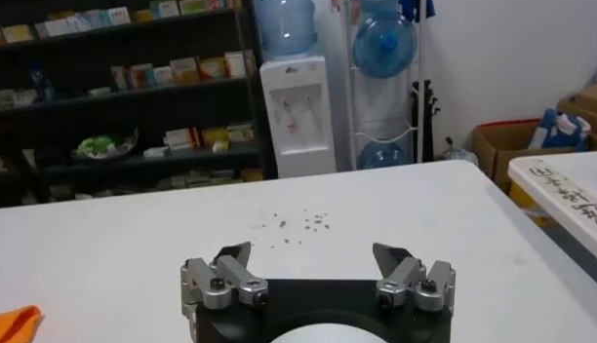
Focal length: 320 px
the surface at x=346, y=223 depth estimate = 46.9cm.
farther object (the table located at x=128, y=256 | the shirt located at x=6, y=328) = The table.
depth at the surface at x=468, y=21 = 164.3cm.
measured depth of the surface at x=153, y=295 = 39.6cm.
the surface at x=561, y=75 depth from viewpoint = 173.5cm.
